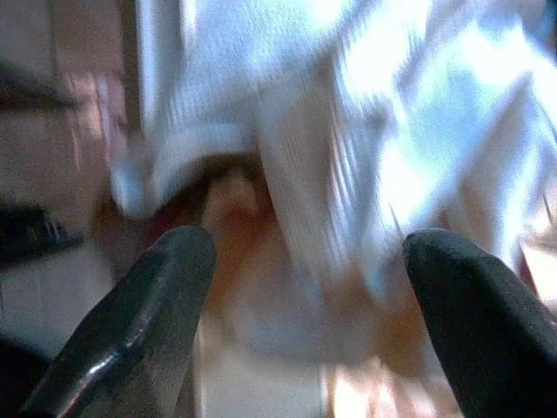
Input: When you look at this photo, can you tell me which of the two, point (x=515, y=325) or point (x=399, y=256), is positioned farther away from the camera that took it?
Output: point (x=399, y=256)
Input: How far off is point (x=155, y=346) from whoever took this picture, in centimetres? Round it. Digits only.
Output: 6
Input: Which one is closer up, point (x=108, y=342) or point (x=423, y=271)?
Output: point (x=108, y=342)
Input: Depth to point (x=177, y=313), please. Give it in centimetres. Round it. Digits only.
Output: 7
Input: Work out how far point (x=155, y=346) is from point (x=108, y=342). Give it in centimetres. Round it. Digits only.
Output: 1
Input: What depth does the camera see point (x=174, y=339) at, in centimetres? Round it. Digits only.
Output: 7
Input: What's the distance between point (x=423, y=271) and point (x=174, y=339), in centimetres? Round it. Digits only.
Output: 6
